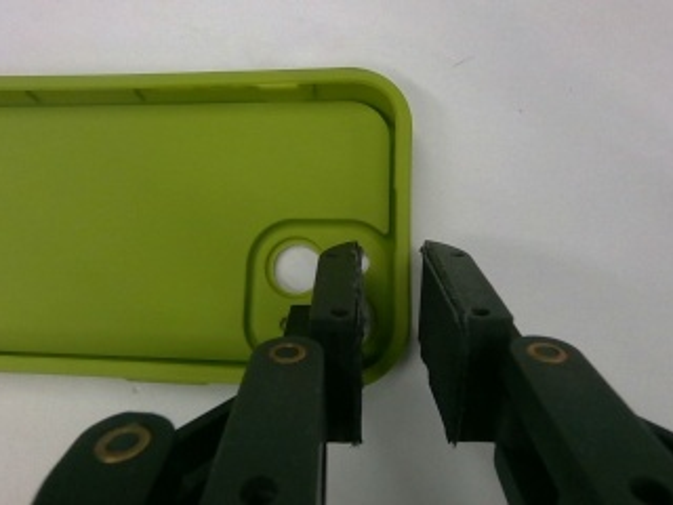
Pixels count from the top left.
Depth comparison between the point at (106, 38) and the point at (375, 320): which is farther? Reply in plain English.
The point at (106, 38) is deeper.
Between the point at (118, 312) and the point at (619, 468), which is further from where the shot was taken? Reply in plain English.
The point at (118, 312) is more distant.
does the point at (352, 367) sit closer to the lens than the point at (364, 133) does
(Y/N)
Y
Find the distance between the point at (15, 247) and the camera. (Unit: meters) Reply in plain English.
It's roughly 0.125 m from the lens.
